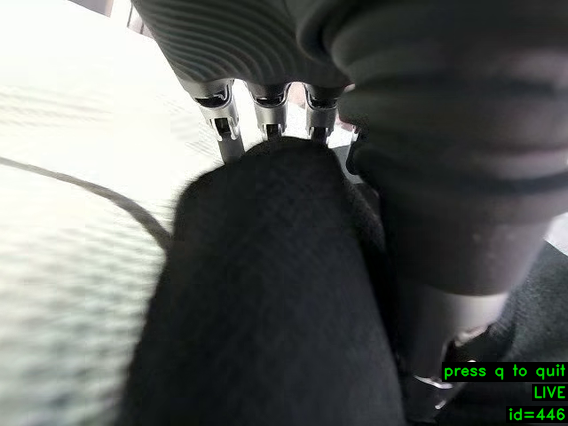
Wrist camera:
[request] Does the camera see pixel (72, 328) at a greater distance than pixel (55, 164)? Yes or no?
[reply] No.
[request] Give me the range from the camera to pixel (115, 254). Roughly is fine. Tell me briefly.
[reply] 7 cm.
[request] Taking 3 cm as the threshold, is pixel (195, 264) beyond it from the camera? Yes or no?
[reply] Yes.
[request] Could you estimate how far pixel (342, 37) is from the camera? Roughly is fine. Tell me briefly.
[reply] About 5 cm from the camera.
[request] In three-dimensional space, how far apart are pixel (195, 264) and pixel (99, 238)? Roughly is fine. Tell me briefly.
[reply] Roughly 3 cm in a straight line.
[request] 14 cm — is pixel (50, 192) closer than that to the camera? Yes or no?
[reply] Yes.
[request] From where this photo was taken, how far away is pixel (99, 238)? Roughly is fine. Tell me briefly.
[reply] Roughly 7 cm.
